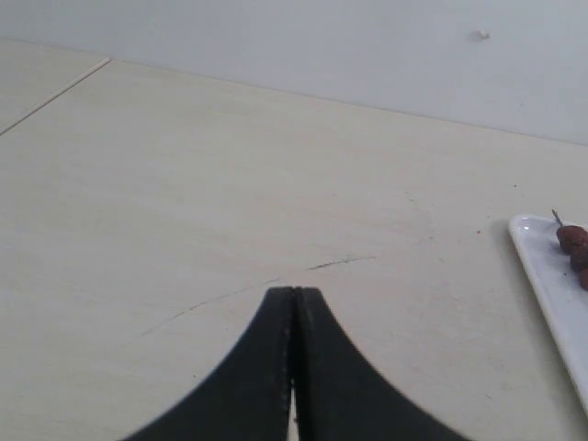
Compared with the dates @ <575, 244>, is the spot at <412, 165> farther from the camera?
Yes
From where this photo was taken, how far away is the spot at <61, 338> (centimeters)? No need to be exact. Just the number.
29
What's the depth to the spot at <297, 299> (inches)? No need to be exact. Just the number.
4
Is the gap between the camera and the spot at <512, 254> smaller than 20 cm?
No
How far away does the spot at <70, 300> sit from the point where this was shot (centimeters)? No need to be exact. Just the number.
32
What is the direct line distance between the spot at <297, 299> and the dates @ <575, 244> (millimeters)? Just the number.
413
